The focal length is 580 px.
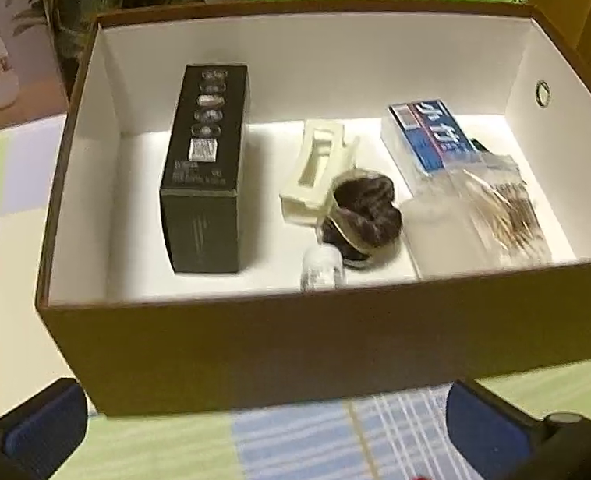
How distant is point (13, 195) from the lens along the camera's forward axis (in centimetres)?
41.8

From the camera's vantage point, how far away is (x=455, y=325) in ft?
0.901

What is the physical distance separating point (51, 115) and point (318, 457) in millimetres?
366

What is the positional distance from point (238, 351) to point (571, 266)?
0.160 metres

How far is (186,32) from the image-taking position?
39.5 centimetres

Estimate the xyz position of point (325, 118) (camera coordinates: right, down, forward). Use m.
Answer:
(0.025, -0.101, 0.478)

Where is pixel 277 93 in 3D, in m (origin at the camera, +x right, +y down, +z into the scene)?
(-0.013, -0.115, 0.450)

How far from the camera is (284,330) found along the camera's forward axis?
10.00 inches

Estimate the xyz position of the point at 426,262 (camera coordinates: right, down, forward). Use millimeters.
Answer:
(87, 15, 380)

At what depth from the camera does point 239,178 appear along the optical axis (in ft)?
1.079

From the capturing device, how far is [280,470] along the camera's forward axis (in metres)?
0.304

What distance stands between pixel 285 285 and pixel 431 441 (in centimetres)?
13.7

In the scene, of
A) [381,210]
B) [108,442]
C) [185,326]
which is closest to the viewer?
[185,326]

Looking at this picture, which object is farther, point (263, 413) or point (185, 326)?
point (263, 413)

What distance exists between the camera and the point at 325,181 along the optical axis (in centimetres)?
40.0

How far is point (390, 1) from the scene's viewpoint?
39.6 cm

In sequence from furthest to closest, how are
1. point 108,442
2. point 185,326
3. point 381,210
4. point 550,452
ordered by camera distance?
point 381,210 > point 108,442 > point 185,326 > point 550,452

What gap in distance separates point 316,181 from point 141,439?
0.225 metres

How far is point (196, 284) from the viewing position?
0.377 m

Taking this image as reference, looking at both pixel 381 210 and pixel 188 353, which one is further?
pixel 381 210

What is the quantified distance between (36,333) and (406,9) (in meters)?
0.345

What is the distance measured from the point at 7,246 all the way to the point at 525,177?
41.0 centimetres

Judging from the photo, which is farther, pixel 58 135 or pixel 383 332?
pixel 58 135
